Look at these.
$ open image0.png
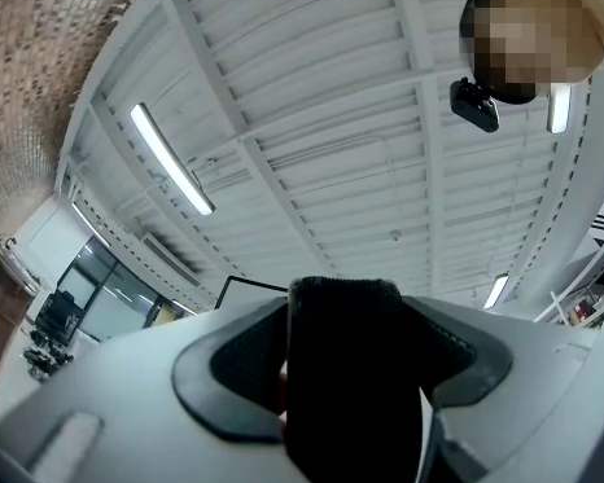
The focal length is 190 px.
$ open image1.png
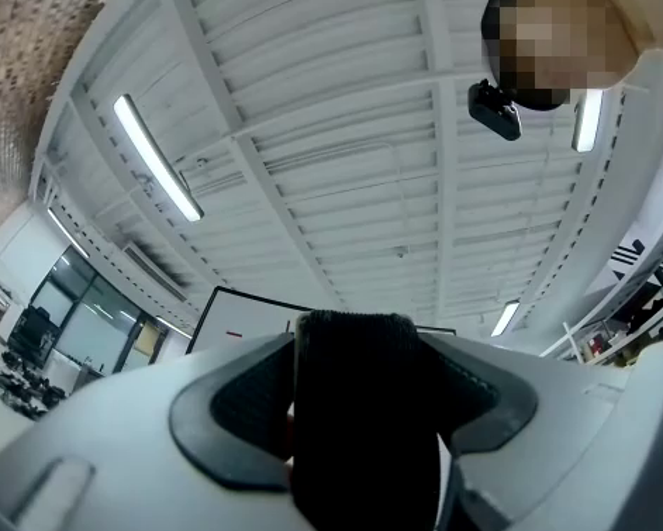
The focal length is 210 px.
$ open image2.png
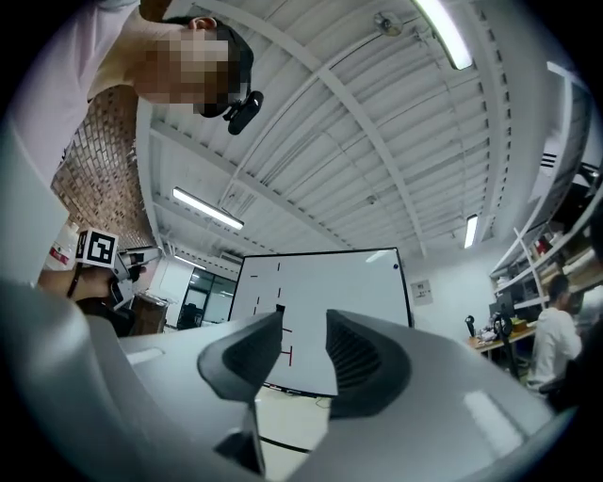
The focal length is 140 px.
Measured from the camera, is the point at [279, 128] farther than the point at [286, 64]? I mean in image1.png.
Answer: yes
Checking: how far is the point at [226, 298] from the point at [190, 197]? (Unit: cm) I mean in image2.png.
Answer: 596cm
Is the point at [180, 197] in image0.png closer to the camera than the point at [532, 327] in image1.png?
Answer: yes
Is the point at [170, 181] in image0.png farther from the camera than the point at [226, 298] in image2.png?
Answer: no
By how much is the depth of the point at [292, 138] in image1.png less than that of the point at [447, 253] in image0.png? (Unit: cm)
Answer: 82cm
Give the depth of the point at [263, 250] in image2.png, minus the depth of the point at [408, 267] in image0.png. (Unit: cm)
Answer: 119cm
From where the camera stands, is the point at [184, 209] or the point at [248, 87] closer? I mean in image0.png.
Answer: the point at [248, 87]
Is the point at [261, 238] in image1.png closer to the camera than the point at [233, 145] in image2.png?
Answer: no
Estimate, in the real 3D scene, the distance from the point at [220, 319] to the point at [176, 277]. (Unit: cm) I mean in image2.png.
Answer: 275cm
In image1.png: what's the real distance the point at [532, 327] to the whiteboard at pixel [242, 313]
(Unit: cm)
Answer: 593cm
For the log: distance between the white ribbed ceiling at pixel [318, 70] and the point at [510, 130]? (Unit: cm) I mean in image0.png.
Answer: 182cm
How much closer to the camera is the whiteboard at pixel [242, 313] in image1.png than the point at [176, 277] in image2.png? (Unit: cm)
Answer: 391cm
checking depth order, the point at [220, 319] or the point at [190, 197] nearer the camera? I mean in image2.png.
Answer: the point at [190, 197]
